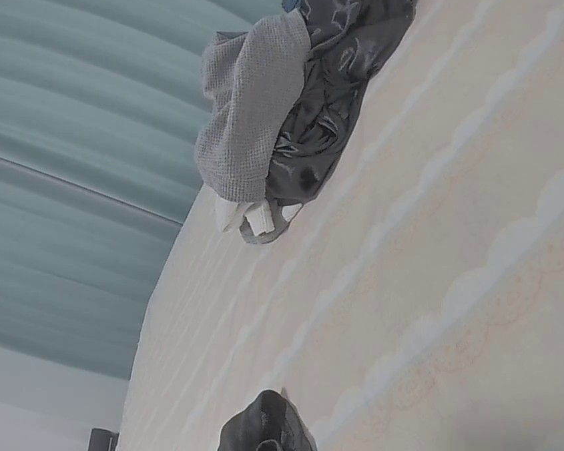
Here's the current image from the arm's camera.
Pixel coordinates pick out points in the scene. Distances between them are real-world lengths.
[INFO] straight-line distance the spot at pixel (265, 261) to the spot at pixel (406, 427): 25.5 centimetres
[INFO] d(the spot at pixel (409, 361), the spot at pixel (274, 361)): 13.9 centimetres
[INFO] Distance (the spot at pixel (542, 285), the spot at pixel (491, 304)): 2.2 centimetres
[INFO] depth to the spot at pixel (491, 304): 11.9 centimetres
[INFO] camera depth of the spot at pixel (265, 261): 36.4 centimetres
